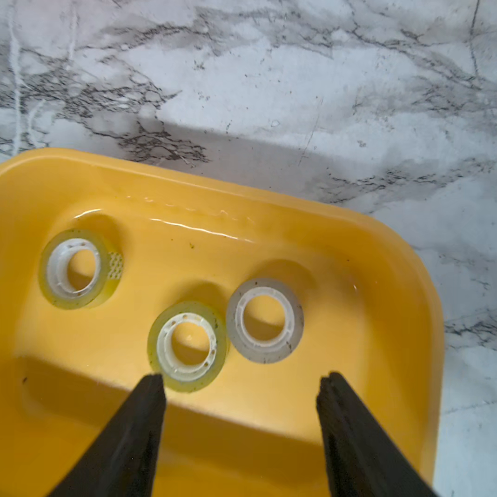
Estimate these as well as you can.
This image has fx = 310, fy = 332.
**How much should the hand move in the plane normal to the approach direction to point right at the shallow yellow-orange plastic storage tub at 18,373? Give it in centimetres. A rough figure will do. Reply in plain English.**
The sideways and vertical offset from the gripper's axis to the shallow yellow-orange plastic storage tub at 18,373 is 15 centimetres to the left and 9 centimetres down.

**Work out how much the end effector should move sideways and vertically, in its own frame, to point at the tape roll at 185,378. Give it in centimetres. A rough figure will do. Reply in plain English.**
To line the gripper up with the tape roll at 185,378 in its own frame, it should move 3 centimetres to the left and 7 centimetres down.

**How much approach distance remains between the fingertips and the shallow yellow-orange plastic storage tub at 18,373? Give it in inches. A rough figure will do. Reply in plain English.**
The gripper's remaining advance to be level with the shallow yellow-orange plastic storage tub at 18,373 is 3 inches.

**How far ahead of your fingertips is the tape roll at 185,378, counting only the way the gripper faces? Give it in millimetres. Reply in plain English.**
To be level with the tape roll at 185,378, the gripper must still advance 63 millimetres.

